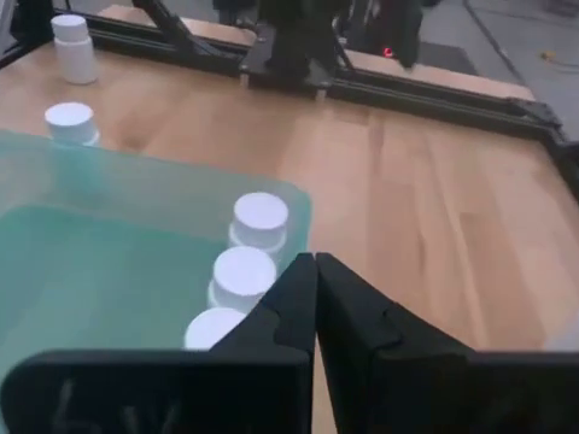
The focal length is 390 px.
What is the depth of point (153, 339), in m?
0.258
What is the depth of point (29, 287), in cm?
27.3
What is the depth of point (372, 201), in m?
0.393
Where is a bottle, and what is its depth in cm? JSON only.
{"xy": [74, 46], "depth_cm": 45.3}
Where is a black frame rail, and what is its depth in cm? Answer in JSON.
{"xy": [510, 116], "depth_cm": 54.5}
